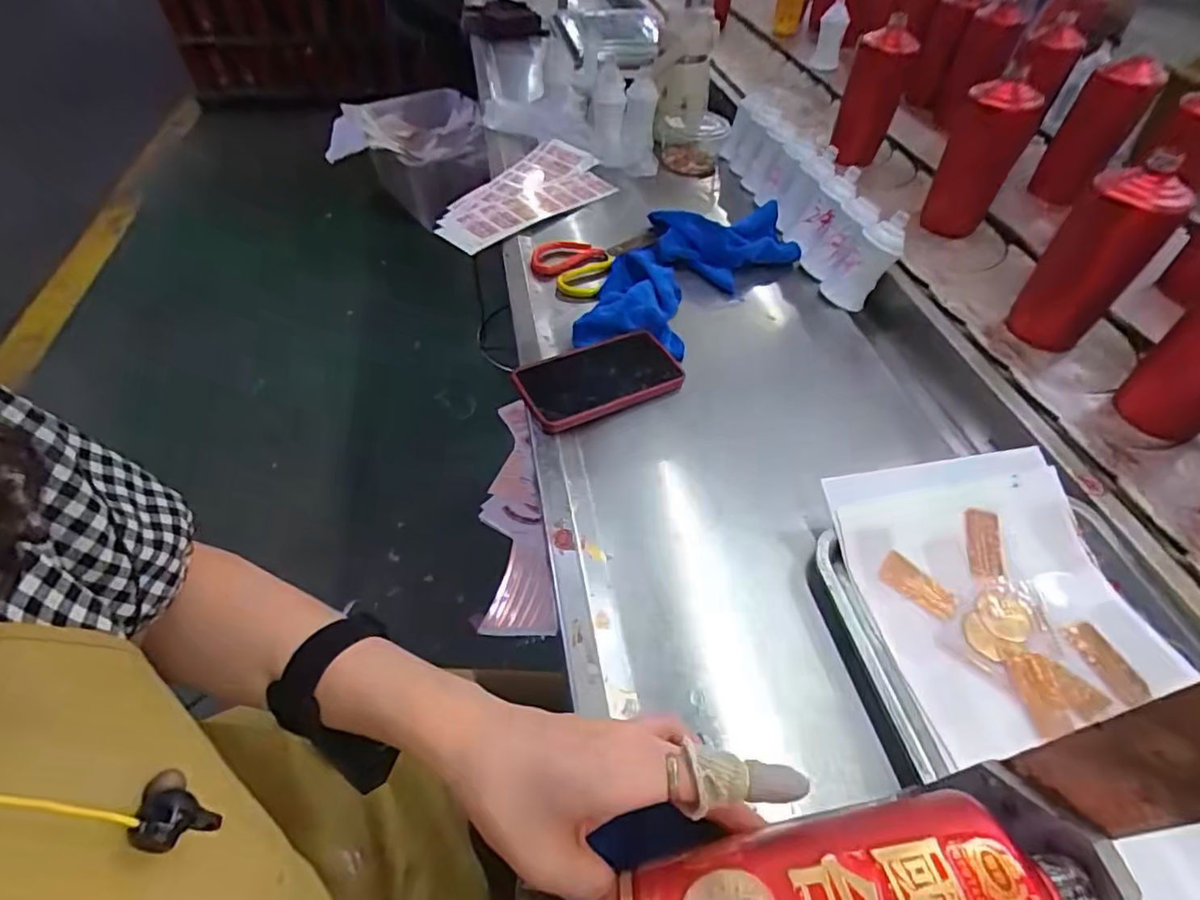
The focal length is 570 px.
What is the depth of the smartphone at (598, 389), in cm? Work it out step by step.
Opposite edges: (526, 406), (673, 357)
True size parallel to the image plane ≈ 15.6 cm
Size in pixels = sqrt((673 - 526)^2 + (406 - 357)^2) = 155 px
Depth = focal length * true size / size in pixels = 570 * 15.6 / 155 = 57.4 cm
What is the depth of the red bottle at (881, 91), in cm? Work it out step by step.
Opposite edges: (900, 14), (844, 166)
True size parallel to the image plane ≈ 26.6 cm
Size in pixels = sqrt((900 - 844)^2 + (166 - 14)^2) = 162 px
Depth = focal length * true size / size in pixels = 570 * 26.6 / 162 = 93.6 cm
